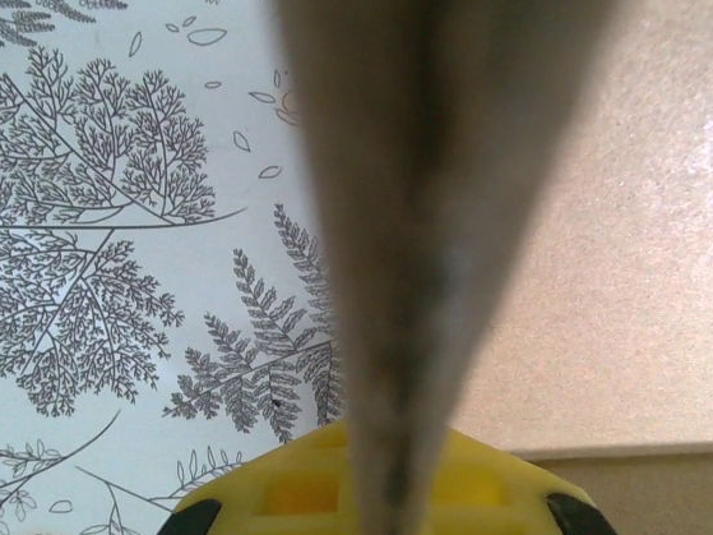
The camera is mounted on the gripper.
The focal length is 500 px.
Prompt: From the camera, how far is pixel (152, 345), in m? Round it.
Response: 0.15 m.

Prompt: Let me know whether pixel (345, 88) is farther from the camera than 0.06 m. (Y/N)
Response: Y.

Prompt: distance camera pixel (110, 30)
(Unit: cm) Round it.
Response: 15 cm.

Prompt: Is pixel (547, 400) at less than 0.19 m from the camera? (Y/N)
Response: Y.

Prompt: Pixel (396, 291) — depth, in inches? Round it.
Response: 6 in.

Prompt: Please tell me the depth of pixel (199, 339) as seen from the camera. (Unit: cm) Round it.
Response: 15 cm.

